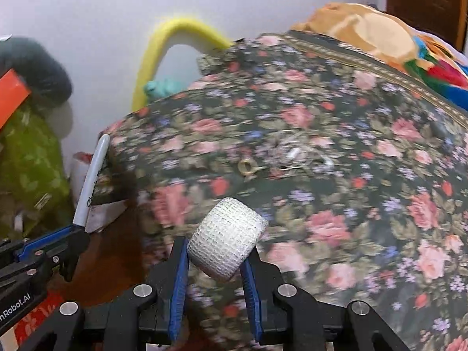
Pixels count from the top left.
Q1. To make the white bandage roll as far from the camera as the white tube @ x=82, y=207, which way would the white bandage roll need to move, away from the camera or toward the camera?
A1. away from the camera

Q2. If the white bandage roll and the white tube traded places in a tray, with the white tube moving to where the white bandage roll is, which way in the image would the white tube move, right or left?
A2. right

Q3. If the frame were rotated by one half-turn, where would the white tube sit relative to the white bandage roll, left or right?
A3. right

